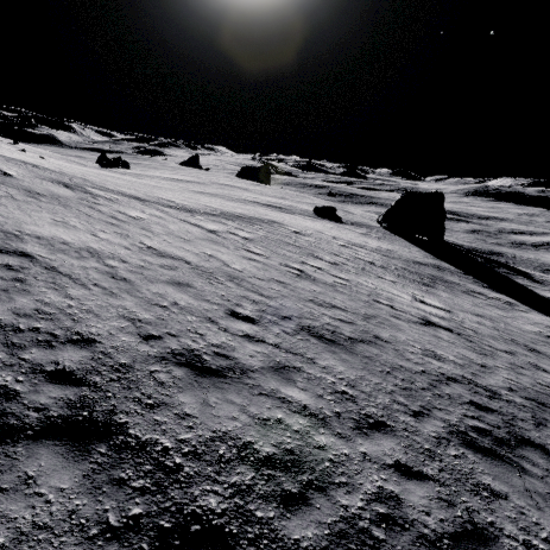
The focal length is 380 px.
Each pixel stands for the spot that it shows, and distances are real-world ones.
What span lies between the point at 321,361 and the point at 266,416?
2.76 m

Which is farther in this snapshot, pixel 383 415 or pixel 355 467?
pixel 383 415

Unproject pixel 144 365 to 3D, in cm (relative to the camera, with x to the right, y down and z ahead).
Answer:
(-240, 162, 722)

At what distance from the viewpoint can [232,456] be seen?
19.5 feet

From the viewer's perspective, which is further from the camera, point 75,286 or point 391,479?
point 75,286

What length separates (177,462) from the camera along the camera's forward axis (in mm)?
5569

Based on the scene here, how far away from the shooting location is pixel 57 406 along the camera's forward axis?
579 centimetres

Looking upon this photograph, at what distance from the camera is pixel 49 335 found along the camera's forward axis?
7143 mm

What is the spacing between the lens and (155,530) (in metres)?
4.68

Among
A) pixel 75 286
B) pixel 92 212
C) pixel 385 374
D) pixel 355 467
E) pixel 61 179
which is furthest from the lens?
pixel 61 179

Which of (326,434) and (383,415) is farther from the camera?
(383,415)

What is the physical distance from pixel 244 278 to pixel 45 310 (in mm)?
6475

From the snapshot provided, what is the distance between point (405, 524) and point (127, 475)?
392 cm

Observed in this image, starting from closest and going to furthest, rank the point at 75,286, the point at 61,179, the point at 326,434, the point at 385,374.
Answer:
1. the point at 326,434
2. the point at 75,286
3. the point at 385,374
4. the point at 61,179

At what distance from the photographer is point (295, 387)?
8060mm

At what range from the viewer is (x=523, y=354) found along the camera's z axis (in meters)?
15.0

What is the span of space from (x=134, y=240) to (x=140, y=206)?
6.36 m

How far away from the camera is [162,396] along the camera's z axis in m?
6.65

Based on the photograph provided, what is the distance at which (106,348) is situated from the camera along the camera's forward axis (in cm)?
731

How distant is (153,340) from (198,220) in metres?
13.1

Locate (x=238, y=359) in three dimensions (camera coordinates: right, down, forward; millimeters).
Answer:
(-782, 1759, 8358)

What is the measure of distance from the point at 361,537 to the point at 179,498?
244 cm

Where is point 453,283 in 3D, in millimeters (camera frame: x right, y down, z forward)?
(11930, 456, 25596)
